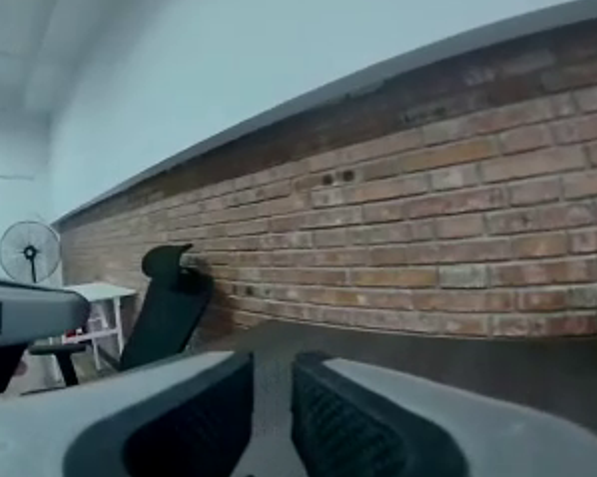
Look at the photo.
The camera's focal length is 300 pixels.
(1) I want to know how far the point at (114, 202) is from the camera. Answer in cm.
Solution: About 199.5 cm
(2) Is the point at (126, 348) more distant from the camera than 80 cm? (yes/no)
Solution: Yes
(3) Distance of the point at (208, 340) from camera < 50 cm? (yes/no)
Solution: No
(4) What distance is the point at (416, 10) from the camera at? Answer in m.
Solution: About 0.554 m
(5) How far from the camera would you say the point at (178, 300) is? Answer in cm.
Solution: About 117.2 cm
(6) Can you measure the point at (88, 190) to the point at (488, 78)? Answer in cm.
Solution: About 254.8 cm
